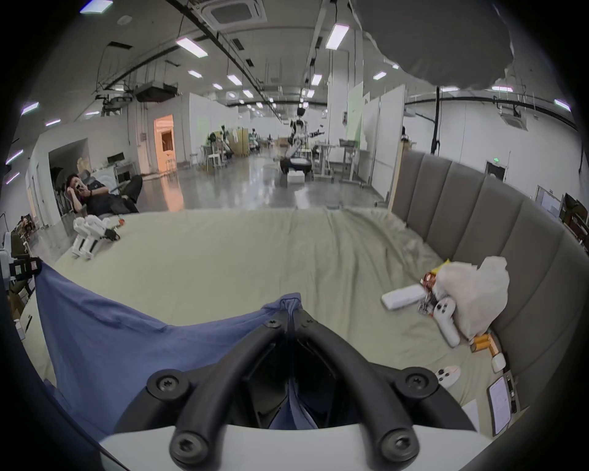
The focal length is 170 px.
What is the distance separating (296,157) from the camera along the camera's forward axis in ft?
12.132

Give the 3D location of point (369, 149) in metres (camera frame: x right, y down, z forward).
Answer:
(1.454, -1.682, 2.934)

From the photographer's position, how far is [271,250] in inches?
22.15

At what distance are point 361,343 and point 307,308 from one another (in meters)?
0.142

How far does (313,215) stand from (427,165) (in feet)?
1.817

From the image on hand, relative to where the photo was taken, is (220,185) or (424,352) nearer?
(424,352)

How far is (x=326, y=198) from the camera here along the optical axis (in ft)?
8.247

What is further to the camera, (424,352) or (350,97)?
(350,97)

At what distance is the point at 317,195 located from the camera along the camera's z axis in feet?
8.611

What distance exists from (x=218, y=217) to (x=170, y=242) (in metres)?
0.251

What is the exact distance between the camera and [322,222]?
0.738 m

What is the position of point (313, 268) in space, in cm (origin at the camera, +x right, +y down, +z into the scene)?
(5.3, 9.3, 49.2)

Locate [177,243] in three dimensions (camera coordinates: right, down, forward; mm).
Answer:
(-449, 30, 571)

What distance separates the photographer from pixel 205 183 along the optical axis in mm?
3405

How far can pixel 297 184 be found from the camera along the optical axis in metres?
3.115

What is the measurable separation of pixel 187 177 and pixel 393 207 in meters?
4.980

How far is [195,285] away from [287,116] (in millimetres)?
7270

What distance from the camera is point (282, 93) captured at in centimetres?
551.1

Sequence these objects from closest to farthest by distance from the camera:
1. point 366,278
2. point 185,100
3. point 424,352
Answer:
point 424,352 < point 366,278 < point 185,100

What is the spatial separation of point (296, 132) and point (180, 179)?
3.349 metres

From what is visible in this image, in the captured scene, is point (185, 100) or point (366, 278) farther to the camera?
point (185, 100)

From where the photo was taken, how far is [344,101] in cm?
421.6

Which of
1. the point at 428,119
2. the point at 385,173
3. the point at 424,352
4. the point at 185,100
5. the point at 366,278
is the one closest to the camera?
the point at 424,352
